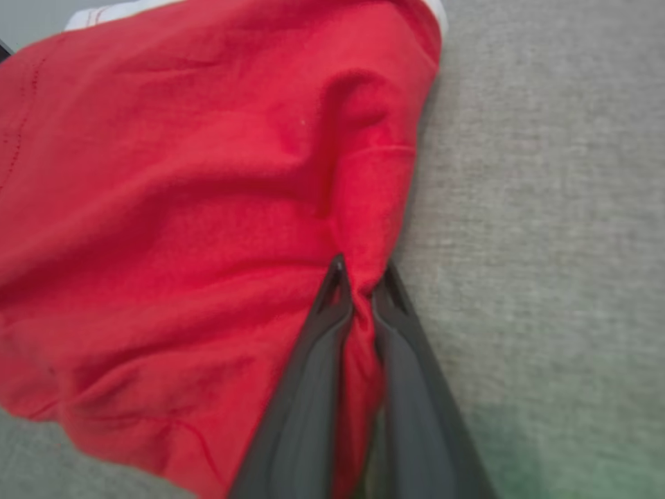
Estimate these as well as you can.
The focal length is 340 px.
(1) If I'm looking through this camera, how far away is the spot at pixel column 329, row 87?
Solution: 100mm
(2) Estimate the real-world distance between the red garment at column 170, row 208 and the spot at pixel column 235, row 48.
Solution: 60mm
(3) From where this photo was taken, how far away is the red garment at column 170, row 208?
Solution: 113mm
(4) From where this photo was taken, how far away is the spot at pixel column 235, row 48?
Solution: 120mm
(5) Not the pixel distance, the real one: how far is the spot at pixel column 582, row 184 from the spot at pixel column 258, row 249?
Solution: 94mm
